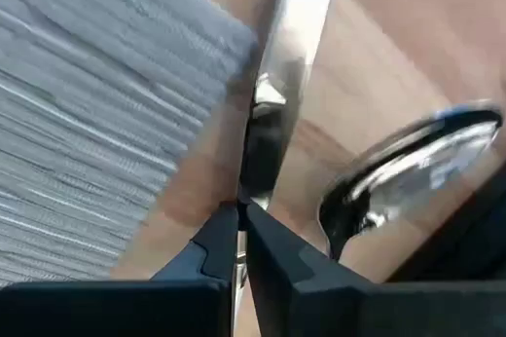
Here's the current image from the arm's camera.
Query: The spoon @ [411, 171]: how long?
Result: about 8.3 centimetres
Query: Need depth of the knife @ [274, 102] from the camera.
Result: about 9.8 centimetres
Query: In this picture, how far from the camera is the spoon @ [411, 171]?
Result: about 12.0 centimetres
